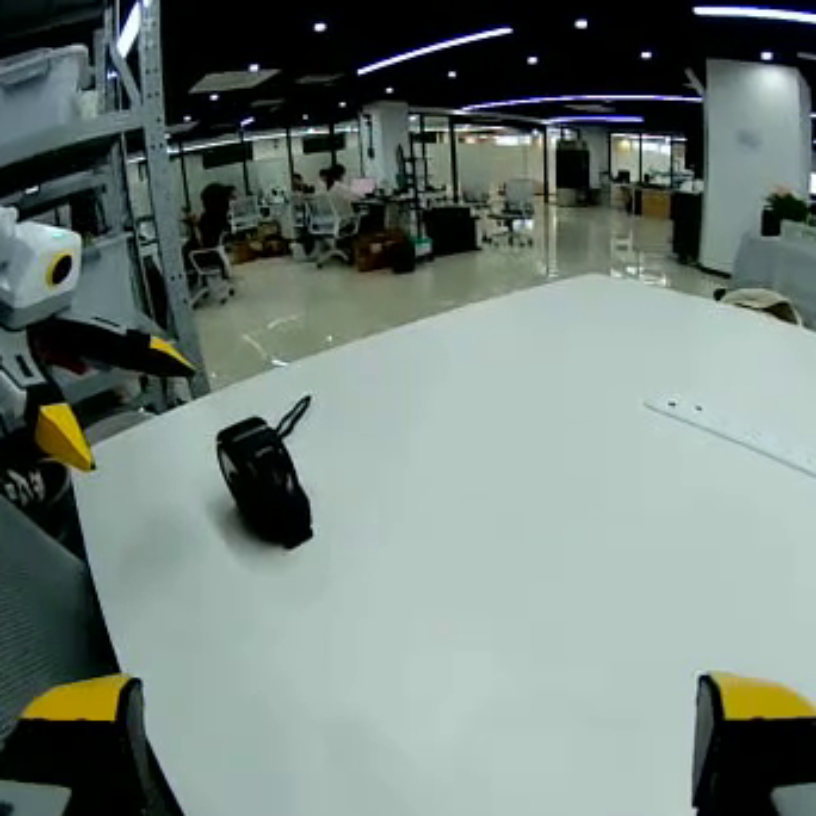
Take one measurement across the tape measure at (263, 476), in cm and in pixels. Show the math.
True size ≈ 9.9 cm
Edges: (263, 418), (263, 540)
Size in pixels = 540 − 418 = 122 px
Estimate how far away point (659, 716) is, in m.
0.237
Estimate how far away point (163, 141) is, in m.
0.799
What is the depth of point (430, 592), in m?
0.339
